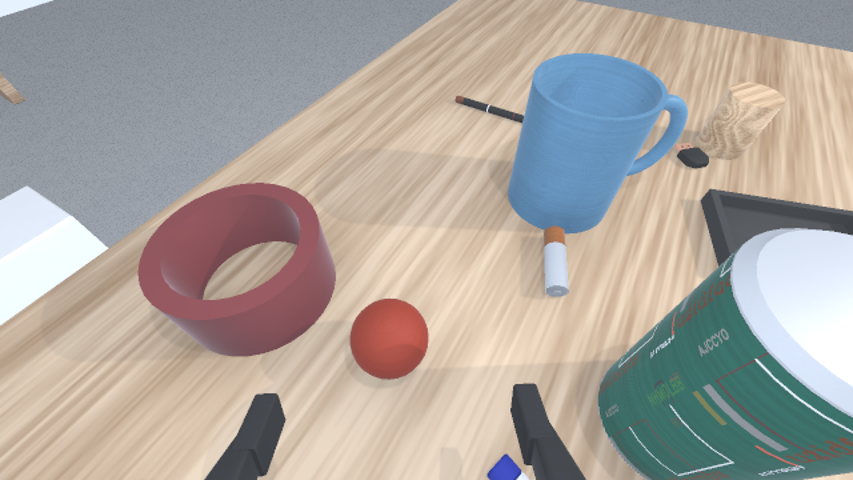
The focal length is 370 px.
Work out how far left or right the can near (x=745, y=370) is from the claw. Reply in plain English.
Measured sideways from the fingers, the position of the can near (x=745, y=370) is 0.101m right.
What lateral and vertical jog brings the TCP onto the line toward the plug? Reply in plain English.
Depth aside, aligning with the plug needs a move of 0.244m right and 0.016m up.
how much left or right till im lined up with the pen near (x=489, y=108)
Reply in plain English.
Lining my fingers up with the pen near (x=489, y=108) takes a sideways move of 0.080m right.
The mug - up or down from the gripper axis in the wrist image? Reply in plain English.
In this camera frame, the fingers aim at the mug once they move up.
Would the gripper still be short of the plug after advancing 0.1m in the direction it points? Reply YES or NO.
YES
